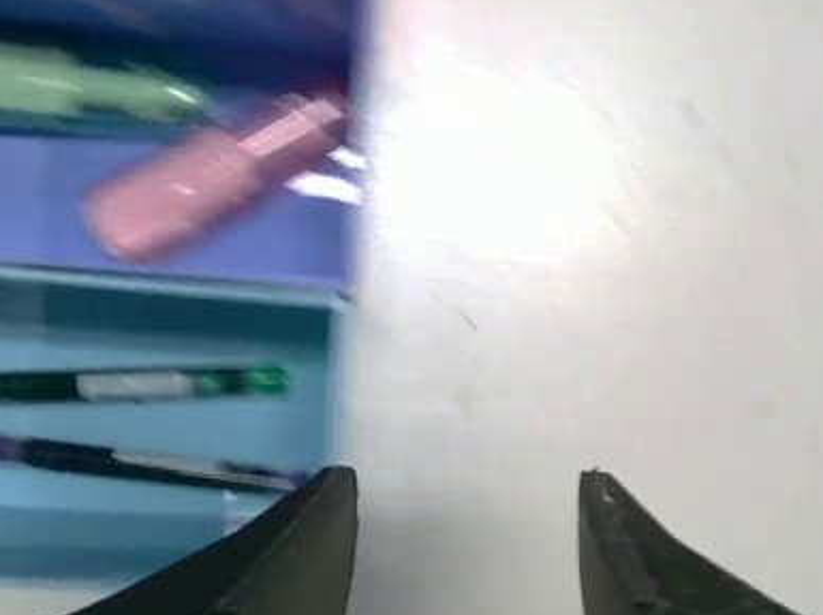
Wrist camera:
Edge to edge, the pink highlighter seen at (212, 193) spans 1.0 inches.
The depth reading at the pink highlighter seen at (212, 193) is 9.7 inches.
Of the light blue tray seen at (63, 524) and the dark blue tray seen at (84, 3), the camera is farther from the light blue tray.
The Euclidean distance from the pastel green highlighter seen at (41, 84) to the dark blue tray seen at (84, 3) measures 1.3 inches.
